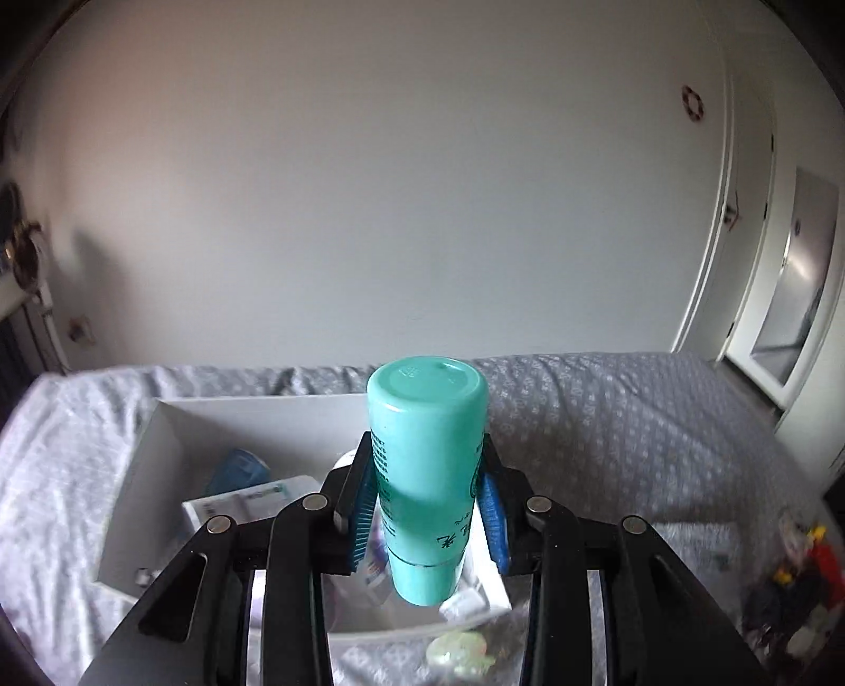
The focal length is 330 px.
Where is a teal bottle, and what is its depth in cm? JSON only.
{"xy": [426, 406], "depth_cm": 8.2}
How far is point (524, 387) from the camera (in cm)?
44.9
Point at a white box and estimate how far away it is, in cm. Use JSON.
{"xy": [300, 434], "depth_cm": 30.3}
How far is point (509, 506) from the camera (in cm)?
7.7
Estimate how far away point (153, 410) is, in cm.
24.3
